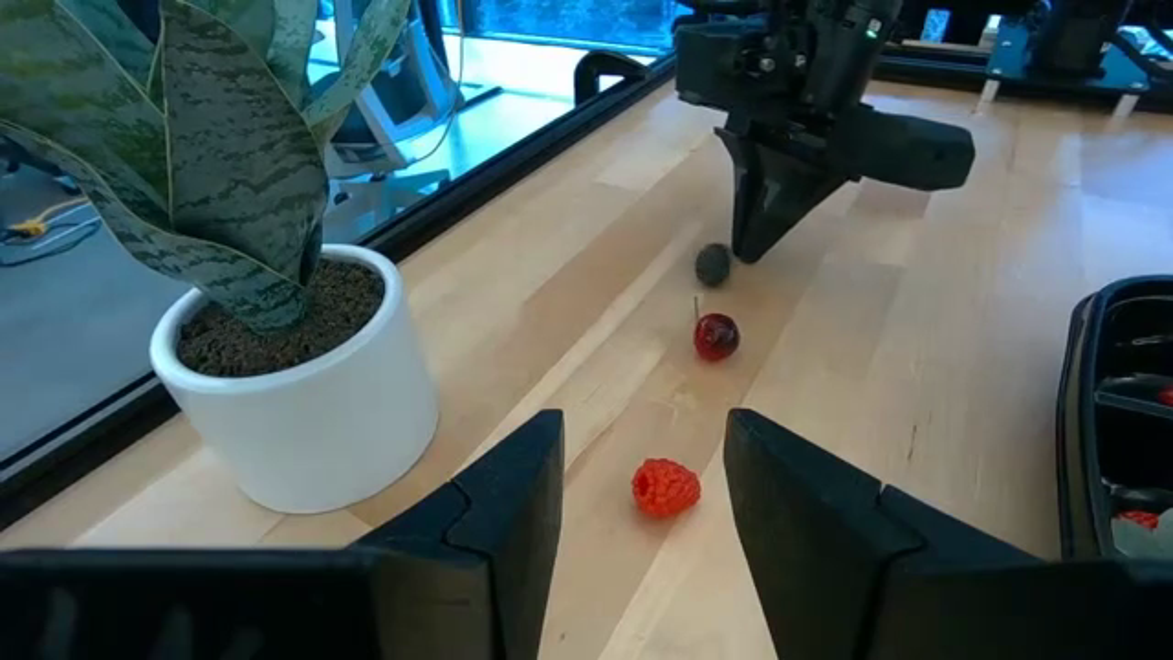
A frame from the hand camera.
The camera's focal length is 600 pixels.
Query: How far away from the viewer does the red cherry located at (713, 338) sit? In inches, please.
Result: 11.7 inches
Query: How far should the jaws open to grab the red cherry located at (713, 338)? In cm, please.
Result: 2.3 centimetres
